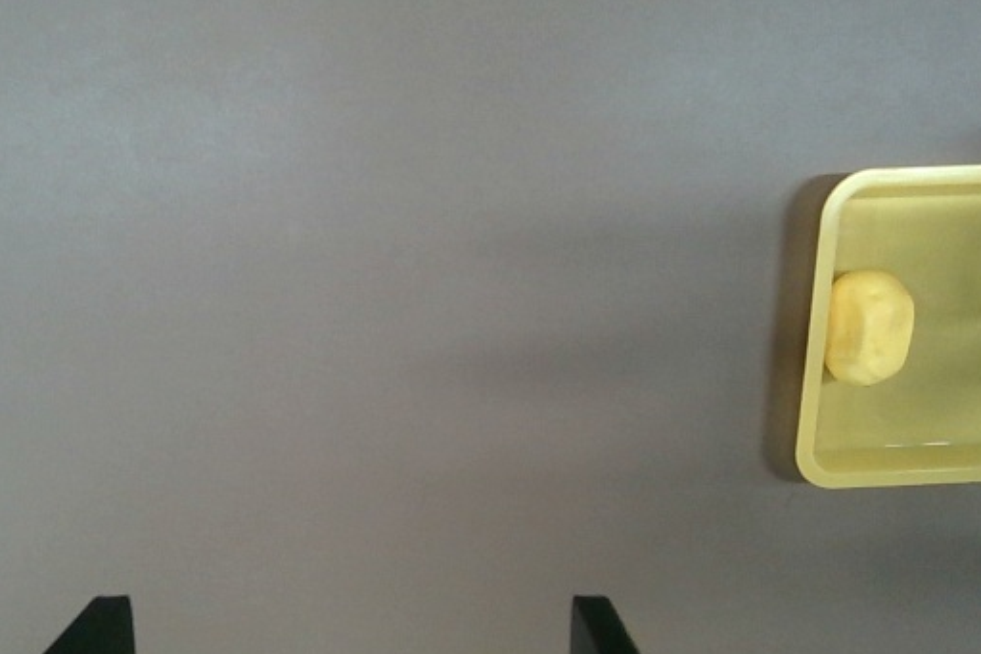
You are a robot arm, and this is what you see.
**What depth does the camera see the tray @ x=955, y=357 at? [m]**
Its depth is about 0.62 m.

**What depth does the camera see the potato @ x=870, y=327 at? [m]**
Its depth is about 0.57 m.

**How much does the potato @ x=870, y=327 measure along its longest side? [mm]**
Probably 92 mm.

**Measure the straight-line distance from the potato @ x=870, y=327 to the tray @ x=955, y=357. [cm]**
The distance is about 11 cm.

